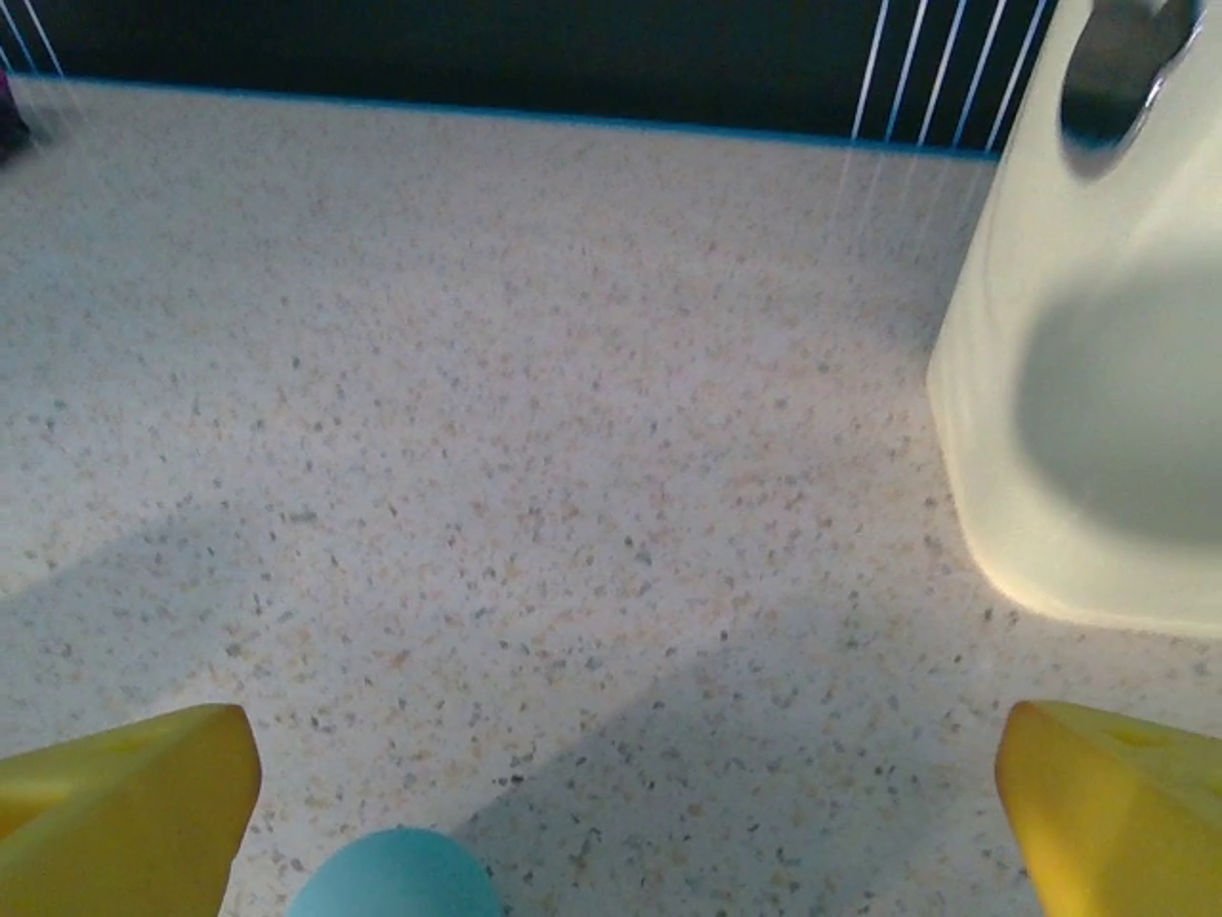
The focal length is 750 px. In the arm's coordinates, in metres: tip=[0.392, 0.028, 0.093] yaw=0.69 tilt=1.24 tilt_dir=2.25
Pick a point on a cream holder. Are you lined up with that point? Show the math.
Cream holder: pixel (1089, 383)
Going straight down, the gripper lands: below the picture
Gap right in the picture ≈ 0.103 m
Gap up in the picture ≈ 0.085 m
Picture right, in the arm's axes = (cos(yaw), sin(yaw)) = (cos(0.69), sin(0.69)) = (0.771, 0.637)
Picture up, in the arm's axes = (-sin(yaw), cos(yaw)) = (-0.637, 0.771)
Move = gap right × picture right + gap up × picture up = 0.103 × (0.771, 0.637) + 0.085 × (-0.637, 0.771) = (0.025, 0.131) m
New position = tip + move = (0.392, 0.028) + (0.025, 0.131) = (0.417, 0.159) m
Length of the move = √(0.025² + 0.131²) = 0.133 m
Lined up (within 0.02 m)? 0.133 ≥ 0.02, so no
